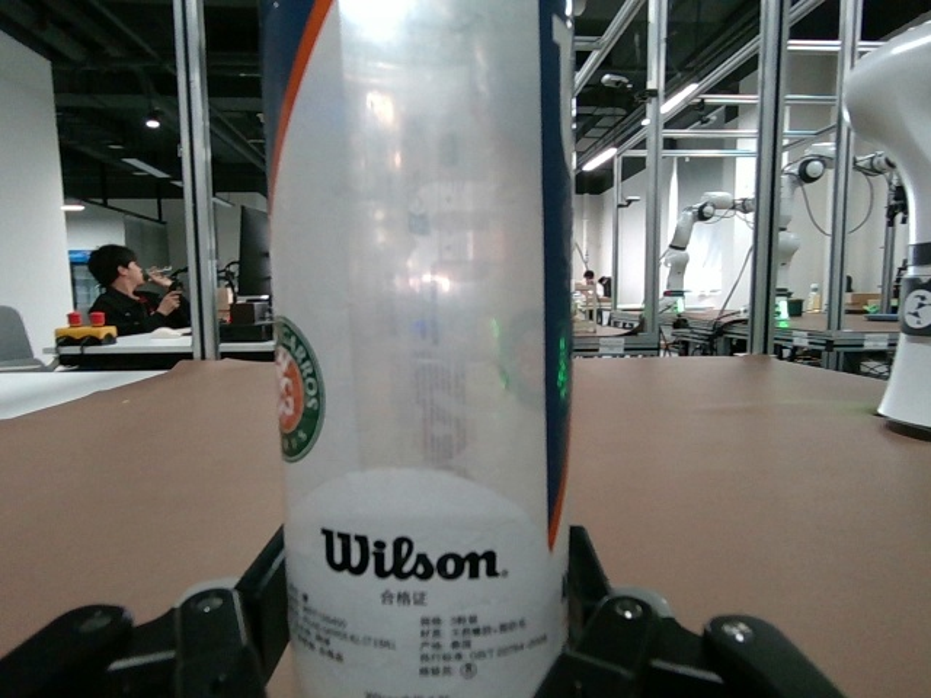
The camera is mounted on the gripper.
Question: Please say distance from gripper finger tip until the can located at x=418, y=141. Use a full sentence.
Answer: The distance separating the can located at x=418, y=141 from the fingertips is 11.8 centimetres.

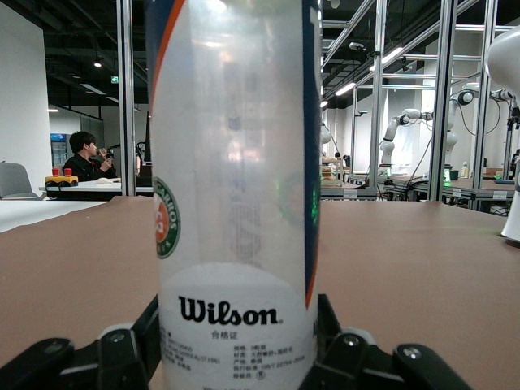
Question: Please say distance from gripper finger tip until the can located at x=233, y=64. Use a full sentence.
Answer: The distance separating the can located at x=233, y=64 from the fingertips is 12.3 centimetres.

